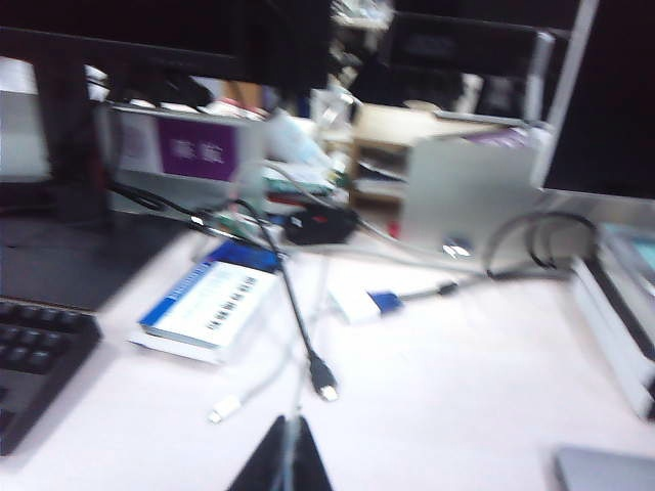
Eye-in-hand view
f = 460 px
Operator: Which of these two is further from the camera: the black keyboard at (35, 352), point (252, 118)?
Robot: point (252, 118)
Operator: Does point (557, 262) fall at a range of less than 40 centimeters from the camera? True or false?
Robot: false
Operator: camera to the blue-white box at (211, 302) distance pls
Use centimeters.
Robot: 49.7 centimeters
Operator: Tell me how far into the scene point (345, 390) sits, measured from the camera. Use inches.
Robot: 17.1 inches
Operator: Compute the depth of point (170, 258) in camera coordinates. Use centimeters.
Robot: 60.5 centimeters
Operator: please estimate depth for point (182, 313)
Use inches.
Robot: 18.8 inches
